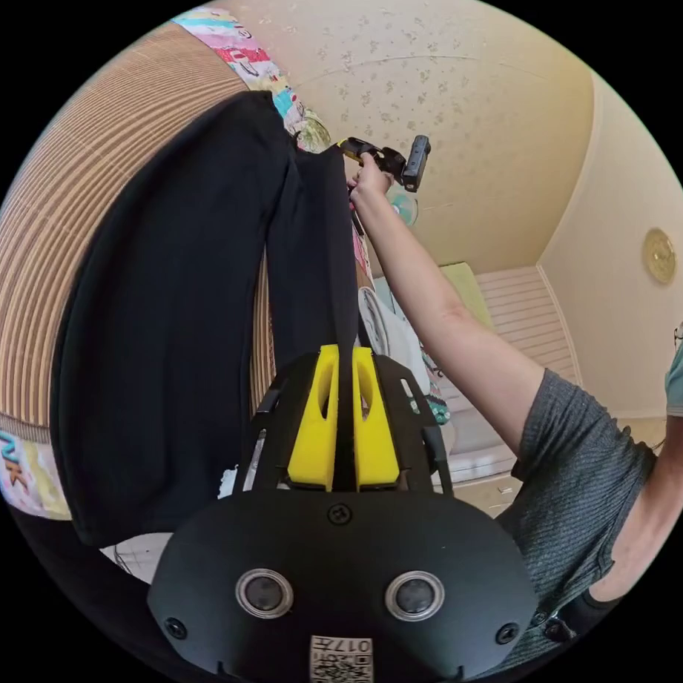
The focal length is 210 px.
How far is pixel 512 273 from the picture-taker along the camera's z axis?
2422 mm

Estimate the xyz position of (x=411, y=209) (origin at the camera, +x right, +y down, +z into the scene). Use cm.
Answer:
(51.9, -101.3, 136.4)

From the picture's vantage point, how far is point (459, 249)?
219.7 centimetres

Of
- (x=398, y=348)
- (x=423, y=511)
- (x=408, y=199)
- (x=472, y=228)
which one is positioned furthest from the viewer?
(x=472, y=228)

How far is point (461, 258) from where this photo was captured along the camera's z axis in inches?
92.16

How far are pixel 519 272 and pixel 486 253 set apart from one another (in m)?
0.819

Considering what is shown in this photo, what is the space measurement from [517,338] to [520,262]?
1.190m

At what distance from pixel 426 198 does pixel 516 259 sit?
186.2cm

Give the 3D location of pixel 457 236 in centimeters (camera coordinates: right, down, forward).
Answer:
(131.2, -122.7, 201.0)

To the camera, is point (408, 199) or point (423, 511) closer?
point (423, 511)

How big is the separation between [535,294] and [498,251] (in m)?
0.942

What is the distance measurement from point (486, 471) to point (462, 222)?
3.124 m

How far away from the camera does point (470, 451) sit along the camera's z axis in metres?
2.247

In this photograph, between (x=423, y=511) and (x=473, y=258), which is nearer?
(x=423, y=511)

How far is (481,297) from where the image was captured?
2281 mm

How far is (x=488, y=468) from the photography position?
2.059 metres

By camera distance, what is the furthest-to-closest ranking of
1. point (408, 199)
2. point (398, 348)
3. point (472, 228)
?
point (472, 228), point (408, 199), point (398, 348)

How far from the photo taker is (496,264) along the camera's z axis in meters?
2.388

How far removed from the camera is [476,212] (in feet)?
5.494

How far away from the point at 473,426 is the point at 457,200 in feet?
8.823

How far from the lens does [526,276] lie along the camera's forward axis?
2326 mm

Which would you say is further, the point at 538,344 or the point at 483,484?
the point at 538,344

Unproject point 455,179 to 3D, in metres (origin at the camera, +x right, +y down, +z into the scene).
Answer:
(0.998, -1.467, 1.373)
